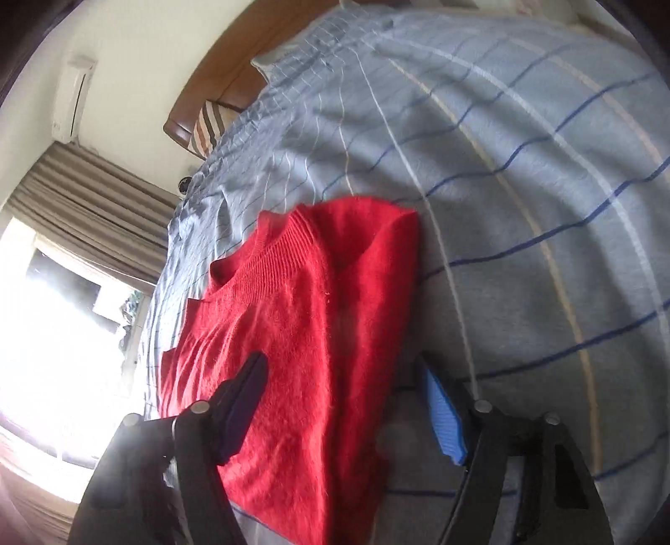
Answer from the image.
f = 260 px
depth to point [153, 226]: 1.81m
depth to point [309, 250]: 0.18m
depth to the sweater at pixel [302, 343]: 0.15m
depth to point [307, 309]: 0.16m
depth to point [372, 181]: 0.17m
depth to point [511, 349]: 0.08m
